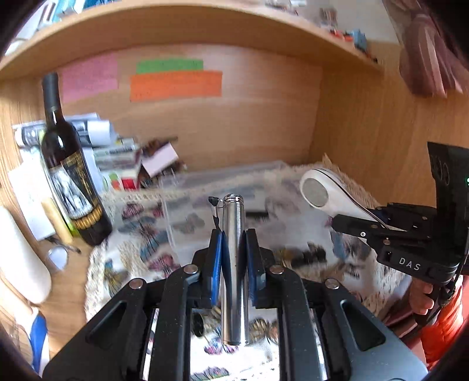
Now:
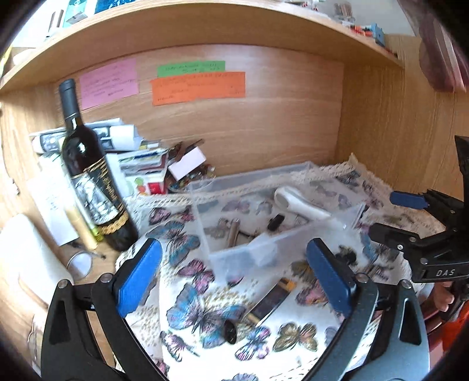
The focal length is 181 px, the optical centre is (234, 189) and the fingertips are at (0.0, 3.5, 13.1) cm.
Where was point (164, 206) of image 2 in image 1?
[137, 202]
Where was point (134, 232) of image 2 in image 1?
[108, 227]
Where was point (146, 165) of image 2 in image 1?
[121, 161]
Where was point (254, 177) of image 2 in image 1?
[225, 175]
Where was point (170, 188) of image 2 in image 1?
[142, 184]
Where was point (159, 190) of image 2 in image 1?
[132, 185]
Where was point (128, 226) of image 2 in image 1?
[102, 221]
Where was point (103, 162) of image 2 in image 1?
[80, 156]
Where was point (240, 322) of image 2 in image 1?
[207, 315]
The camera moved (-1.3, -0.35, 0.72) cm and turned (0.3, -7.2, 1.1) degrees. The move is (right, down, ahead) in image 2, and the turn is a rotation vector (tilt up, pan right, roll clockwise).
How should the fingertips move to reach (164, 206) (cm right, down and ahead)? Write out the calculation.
Same point in image 1: (137, 202)
Lens distortion: too large to triangulate
Estimated depth ≈ 32.2 cm
Right of the camera ≈ -13.2 cm
Down from the camera ≈ 3.3 cm
From the fingertips = (right, down, depth) - fingertips = (-13.2, 3.3, 32.2) - (0.0, 3.5, 13.1) = (-13.2, -0.2, 19.1) cm
Would closing now pinch that exact spot? no
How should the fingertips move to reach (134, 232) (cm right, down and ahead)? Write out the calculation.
Same point in image 1: (108, 227)
Lens distortion: too large to triangulate
Estimated depth ≈ 28.0 cm
Right of the camera ≈ -17.8 cm
Down from the camera ≈ 7.7 cm
From the fingertips = (right, down, depth) - fingertips = (-17.8, 7.7, 28.0) - (0.0, 3.5, 13.1) = (-17.8, 4.2, 14.9) cm
Would closing now pinch that exact spot? no
